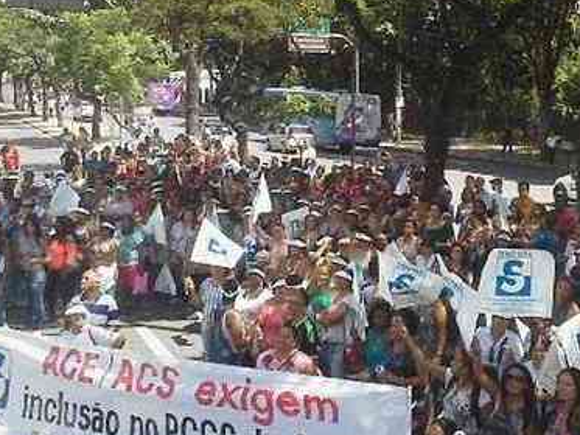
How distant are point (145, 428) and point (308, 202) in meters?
10.9

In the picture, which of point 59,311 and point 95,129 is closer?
point 59,311

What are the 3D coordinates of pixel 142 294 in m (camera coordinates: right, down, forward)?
(-1.83, 0.96, 16.20)

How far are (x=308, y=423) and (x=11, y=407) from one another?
2.20 meters

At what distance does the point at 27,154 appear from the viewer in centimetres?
4524

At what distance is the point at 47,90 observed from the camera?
70392 millimetres

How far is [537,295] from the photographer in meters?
9.32

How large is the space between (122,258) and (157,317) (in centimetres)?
84

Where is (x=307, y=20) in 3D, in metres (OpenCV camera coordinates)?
(0.46, -5.19, 34.21)

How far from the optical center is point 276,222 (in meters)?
14.6

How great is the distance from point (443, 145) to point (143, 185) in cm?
477

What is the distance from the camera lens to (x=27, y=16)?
189ft

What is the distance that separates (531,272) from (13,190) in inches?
432

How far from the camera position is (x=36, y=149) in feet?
158

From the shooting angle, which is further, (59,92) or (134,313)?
(59,92)

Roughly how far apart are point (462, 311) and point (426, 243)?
3653mm

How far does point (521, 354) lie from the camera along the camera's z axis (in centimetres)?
876

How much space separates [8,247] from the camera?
49.1 feet

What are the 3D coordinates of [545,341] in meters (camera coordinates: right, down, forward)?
(1.78, 0.86, 8.90)

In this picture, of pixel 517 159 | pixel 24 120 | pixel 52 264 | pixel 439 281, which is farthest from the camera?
pixel 24 120

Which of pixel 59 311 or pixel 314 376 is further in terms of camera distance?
pixel 59 311

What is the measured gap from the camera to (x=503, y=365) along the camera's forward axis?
8.55m

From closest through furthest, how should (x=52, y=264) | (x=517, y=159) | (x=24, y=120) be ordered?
(x=52, y=264) → (x=517, y=159) → (x=24, y=120)
